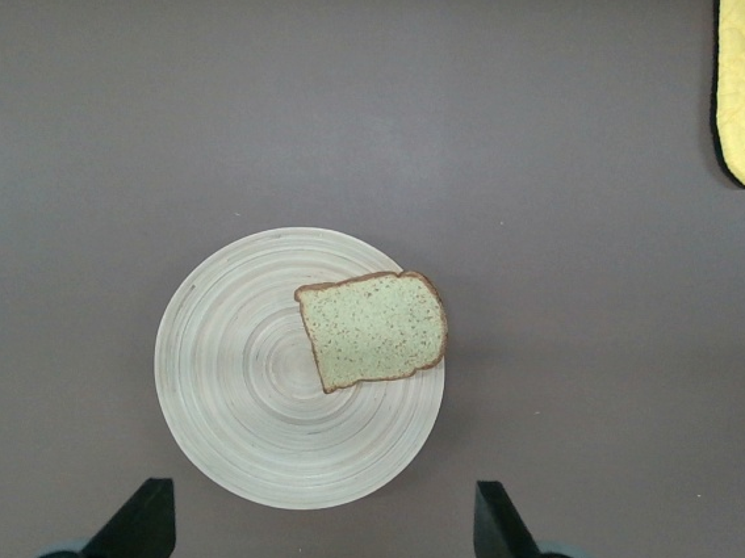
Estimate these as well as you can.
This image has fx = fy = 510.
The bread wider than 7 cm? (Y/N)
Y
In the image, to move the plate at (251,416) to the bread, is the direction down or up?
up
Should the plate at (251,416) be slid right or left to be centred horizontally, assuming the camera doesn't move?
right
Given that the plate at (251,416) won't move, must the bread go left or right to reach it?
left
